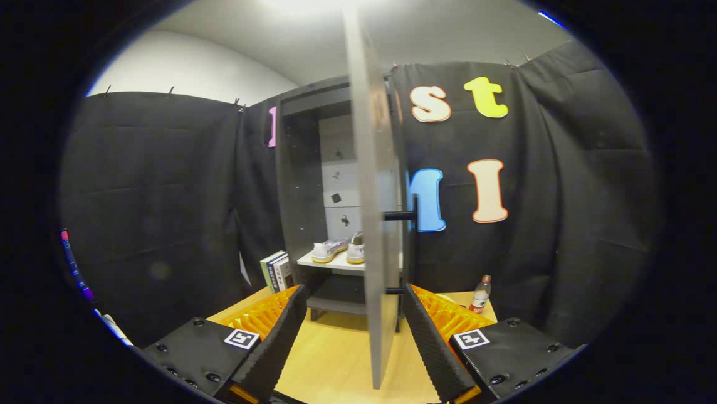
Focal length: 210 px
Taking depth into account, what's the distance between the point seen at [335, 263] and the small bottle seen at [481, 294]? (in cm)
54.8
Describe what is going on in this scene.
A gripper with two jaws and orange parts faces a tall grey cabinet whose door is open, showing a pair of shoes on a white shelf. Black curtains with large colourful letters hang behind it. Some books stand to the left of the cabinet, and a bottle stands to the right.
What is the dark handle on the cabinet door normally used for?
It is used for pulling the door open and pushing it closed.
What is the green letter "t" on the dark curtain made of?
The letter "t" on the curtain is yellow, not green, and I can't tell for certain what it's made of.
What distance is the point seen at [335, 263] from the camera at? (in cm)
61.3
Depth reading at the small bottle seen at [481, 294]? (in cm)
58.3
